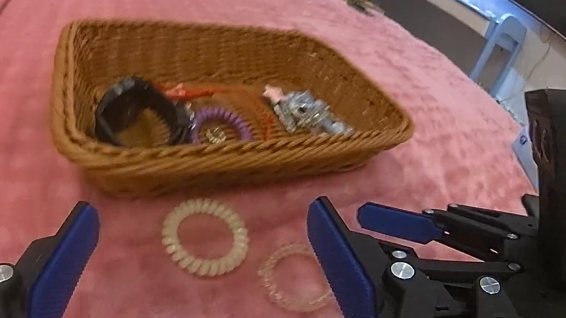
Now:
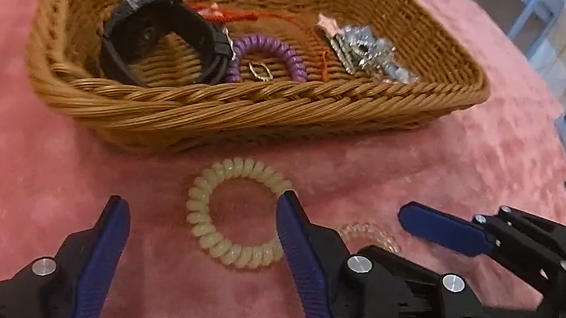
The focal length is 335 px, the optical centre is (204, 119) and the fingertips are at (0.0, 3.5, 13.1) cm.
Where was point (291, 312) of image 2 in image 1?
[243, 306]
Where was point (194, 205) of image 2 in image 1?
[167, 231]
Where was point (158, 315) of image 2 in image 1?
[143, 309]
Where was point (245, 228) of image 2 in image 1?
[205, 247]
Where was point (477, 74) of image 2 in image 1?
[402, 119]
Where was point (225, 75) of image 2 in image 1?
[186, 140]
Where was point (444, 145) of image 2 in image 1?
[379, 181]
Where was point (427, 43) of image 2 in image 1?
[360, 99]
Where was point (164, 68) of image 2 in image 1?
[142, 135]
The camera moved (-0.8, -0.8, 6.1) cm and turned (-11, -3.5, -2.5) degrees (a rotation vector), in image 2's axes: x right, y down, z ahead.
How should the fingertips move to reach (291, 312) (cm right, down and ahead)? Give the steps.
Match in image 1: (243, 306)
Lens distortion: large, but it has little effect on this depth
With the camera's turn undone = (243, 306) rotated by (11, 3.5, 2.5) degrees = (254, 232)
Parallax in y = 232 − 312 = -80 px
Pixels from centre = 232 − 119 = 113 px
Depth = (focal length × move down − pixels from centre × move ahead) / parallax = (335 × (-0.8) − 113 × 6.1) / (-80) = (-268 − 689.3) / (-80) = -957.3 / (-80) = 12.0 cm
Right of the camera ≈ 3.6 cm
Down from the camera ≈ 8.1 cm
Offset = (right, down, depth) − fingertips = (3.6, 8.1, 12.0) − (0.0, 3.5, 13.1) = (3.6, 4.6, -1.1) cm
Would the fingertips close on that exact spot? no
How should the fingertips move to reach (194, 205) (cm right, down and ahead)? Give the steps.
Match in image 1: (167, 231)
Lens distortion: too large to triangulate
Depth by eye ≈ 14.2 cm
Right of the camera = (x − centre x) × depth / focal length = (194 − 204) × 14.2 / 335 = -0.4 cm
Down from the camera = (y − centre y) × depth / focal length = (205 − 119) × 14.2 / 335 = 3.6 cm
Offset = (right, down, depth) − fingertips = (-0.4, 3.6, 14.2) − (0.0, 3.5, 13.1) = (-0.4, 0.1, 1.1) cm
Would the fingertips close on that exact spot? maybe
